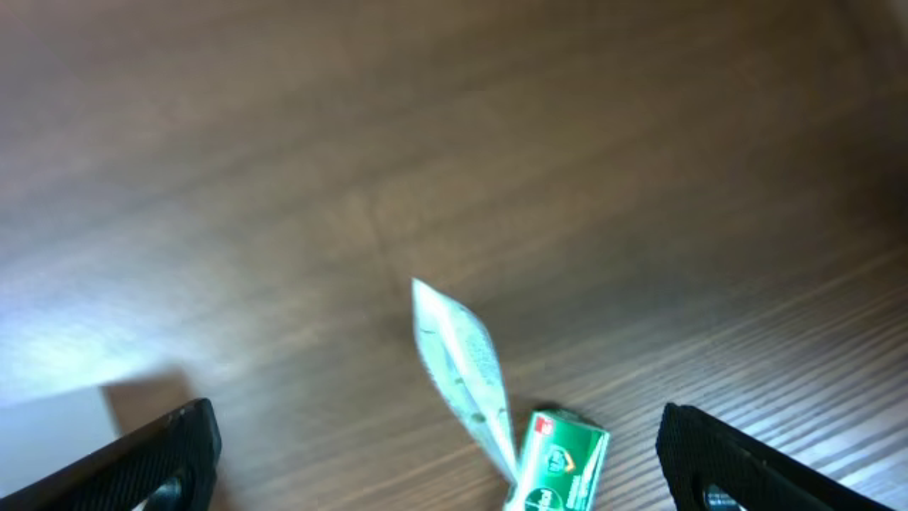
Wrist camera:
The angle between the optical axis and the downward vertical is 7°.
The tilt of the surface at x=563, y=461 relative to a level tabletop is 4°.
